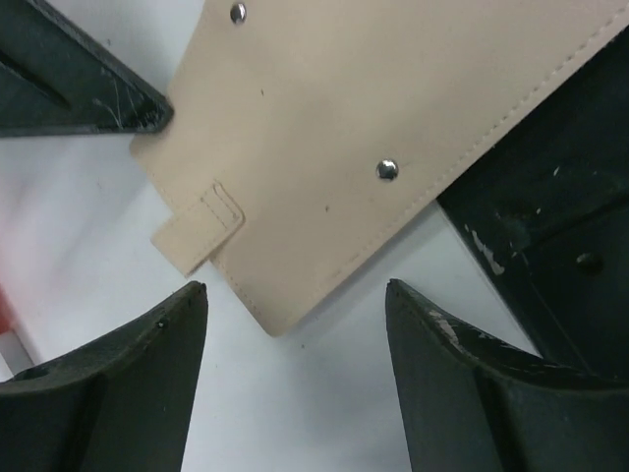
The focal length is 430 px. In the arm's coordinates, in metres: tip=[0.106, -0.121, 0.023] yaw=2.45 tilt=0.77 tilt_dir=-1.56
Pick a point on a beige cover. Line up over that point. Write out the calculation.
Beige cover: pixel (322, 88)
Where the gripper would land: (307, 282)
Error right in the image ≈ 0.004 m
Error up in the image ≈ 0.067 m
Image right, in the arm's axes = (cos(yaw), sin(yaw)) = (cos(2.45), sin(2.45)) = (-0.770, 0.638)
Image up, in the arm's axes = (-sin(yaw), cos(yaw)) = (-0.638, -0.770)
Move = error right × image right + error up × image up = 0.004 × (-0.770, 0.638) + 0.067 × (-0.638, -0.770) = (-0.046, -0.049) m
Target = tip + move = (0.106, -0.121) + (-0.046, -0.049) = (0.060, -0.170) m
Length of the move = √((-0.046)² + (-0.049)²) = 0.067 m
Lined up before moving (within 0.02 m)? 0.067 ≥ 0.02, so no
